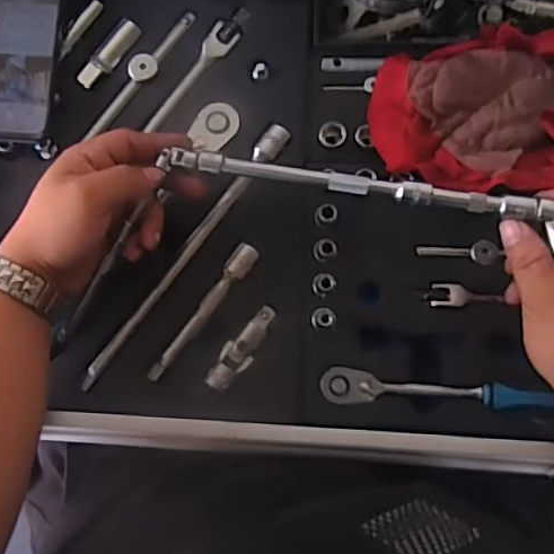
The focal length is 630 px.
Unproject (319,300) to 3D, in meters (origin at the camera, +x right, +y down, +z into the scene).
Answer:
(0.029, 0.017, 0.469)

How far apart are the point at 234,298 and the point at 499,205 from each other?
187 millimetres

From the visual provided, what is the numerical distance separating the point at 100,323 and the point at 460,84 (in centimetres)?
31.7

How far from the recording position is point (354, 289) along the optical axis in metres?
0.473

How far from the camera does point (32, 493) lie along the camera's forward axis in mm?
484

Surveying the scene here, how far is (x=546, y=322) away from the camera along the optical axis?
40.6 cm

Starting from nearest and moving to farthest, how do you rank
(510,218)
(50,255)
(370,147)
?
(50,255) → (510,218) → (370,147)

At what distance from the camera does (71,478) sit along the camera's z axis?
1.483 feet

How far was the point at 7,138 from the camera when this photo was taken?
0.461 metres

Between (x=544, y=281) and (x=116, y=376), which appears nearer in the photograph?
(x=544, y=281)

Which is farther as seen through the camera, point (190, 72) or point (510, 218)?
point (190, 72)

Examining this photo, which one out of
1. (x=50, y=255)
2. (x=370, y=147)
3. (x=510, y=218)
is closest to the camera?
(x=50, y=255)

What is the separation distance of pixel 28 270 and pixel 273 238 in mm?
179

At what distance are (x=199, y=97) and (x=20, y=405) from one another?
0.266 meters

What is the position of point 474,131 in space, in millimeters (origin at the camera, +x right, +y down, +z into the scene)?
(138, -105, 471)

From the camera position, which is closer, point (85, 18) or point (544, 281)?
point (544, 281)

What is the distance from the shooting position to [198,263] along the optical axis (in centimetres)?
47.5

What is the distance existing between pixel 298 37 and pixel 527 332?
0.270 m

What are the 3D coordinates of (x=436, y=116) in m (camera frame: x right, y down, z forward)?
(0.113, -0.117, 0.473)

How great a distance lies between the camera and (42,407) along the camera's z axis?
39.8 cm

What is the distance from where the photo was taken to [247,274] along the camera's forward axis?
1.544 feet

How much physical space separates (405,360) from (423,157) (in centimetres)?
14.5

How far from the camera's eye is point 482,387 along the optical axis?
463 mm
